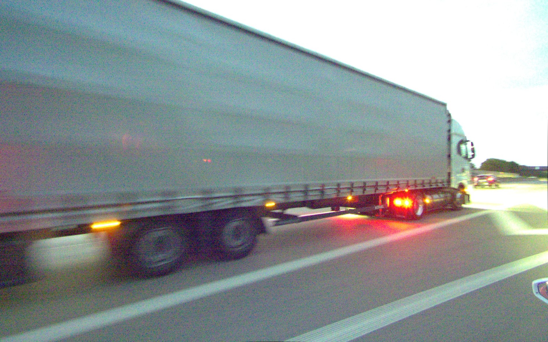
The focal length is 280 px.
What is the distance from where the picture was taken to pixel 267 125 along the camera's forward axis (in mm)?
5164

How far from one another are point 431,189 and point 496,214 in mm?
2473

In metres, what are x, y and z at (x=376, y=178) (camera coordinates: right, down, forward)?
(2.69, 0.15, 7.48)

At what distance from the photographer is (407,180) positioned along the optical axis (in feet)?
28.0

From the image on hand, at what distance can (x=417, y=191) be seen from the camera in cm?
974

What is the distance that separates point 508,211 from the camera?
35.7ft

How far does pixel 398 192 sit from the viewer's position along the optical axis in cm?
909

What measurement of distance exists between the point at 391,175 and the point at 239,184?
4.98 metres

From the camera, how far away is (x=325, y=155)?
6.17 m

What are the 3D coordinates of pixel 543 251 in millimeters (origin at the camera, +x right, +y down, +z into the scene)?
(5013, 1418, 5269)

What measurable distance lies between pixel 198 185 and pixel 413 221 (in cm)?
705

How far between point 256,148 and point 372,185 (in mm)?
3834

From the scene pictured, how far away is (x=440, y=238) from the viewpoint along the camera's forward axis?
632cm

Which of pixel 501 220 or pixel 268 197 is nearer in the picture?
pixel 268 197

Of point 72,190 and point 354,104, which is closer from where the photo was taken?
point 72,190

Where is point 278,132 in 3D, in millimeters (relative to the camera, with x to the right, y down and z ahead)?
(56, -753, 5359)

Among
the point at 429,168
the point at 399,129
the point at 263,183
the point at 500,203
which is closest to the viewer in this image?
the point at 263,183

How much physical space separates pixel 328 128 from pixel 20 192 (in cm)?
517

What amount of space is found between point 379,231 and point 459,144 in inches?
257

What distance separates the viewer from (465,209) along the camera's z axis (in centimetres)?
1126

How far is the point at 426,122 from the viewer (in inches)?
370

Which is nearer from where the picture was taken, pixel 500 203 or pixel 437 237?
pixel 437 237

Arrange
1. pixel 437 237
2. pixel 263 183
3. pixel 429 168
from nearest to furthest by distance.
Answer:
pixel 263 183 < pixel 437 237 < pixel 429 168
